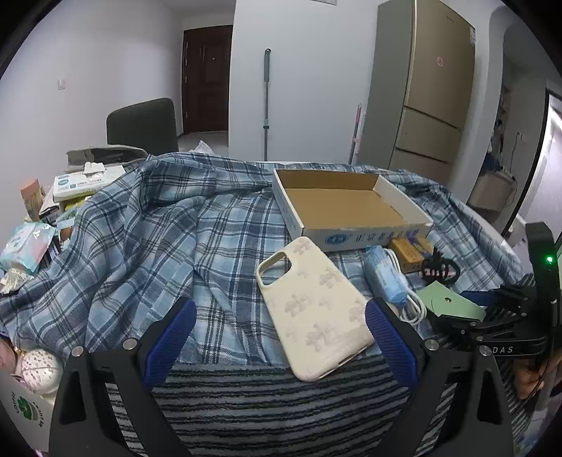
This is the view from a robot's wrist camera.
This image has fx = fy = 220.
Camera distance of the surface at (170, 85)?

Close to 2.542 m.

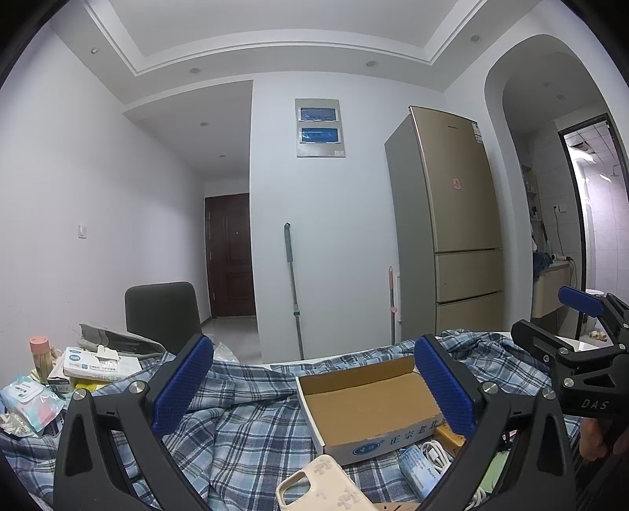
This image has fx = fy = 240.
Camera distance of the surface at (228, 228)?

Close to 4.032 m.

